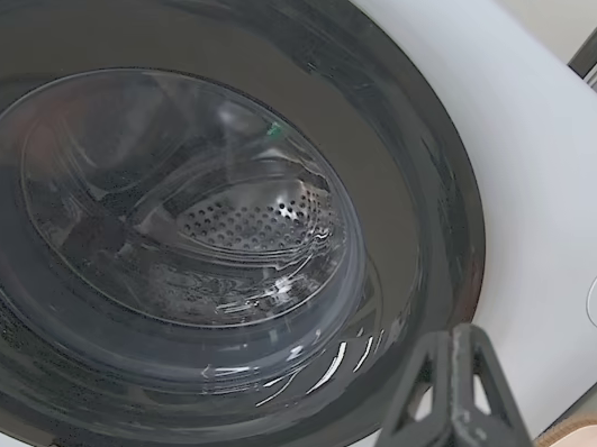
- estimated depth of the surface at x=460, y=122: 39.1cm.
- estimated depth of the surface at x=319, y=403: 53.7cm.
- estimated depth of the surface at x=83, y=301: 53.6cm.
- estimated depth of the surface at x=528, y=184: 41.7cm.
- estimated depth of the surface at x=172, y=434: 56.6cm.
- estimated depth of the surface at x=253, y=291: 53.9cm.
